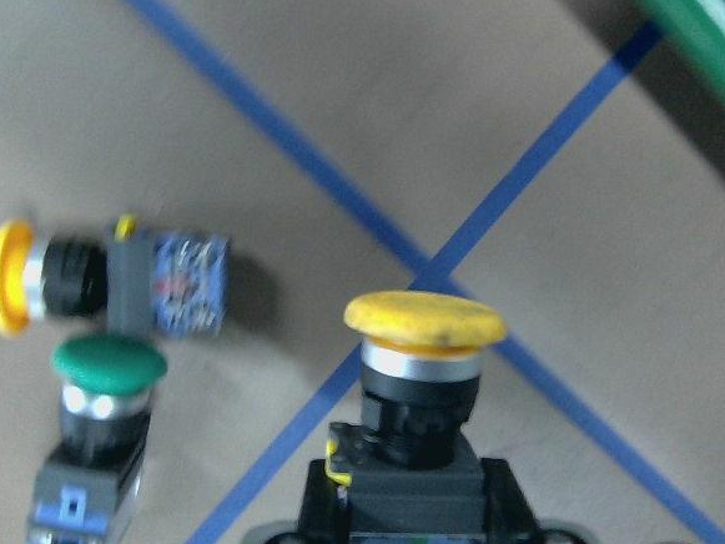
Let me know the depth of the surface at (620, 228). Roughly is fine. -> Close to 24 cm.
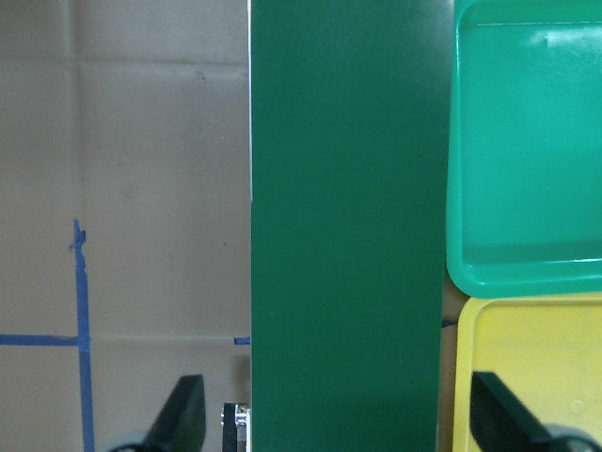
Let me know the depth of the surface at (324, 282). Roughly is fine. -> Close to 33 cm.
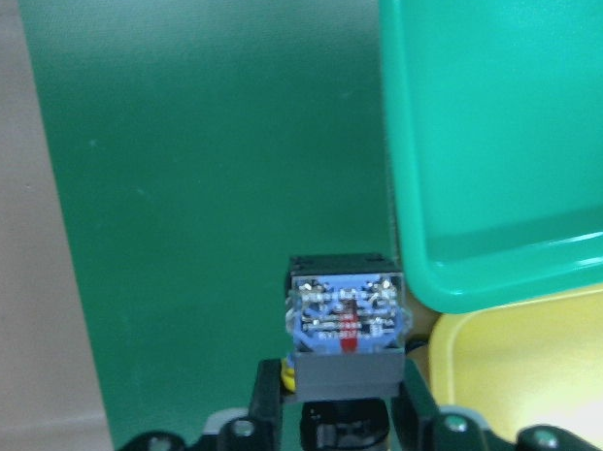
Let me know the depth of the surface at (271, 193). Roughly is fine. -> Close to 20 cm.
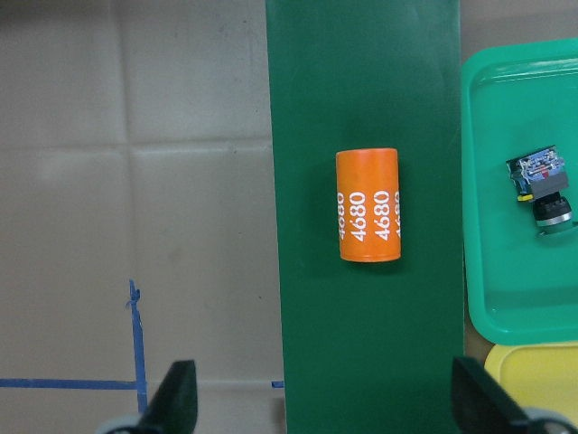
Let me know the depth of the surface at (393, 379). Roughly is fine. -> Close to 34 cm.
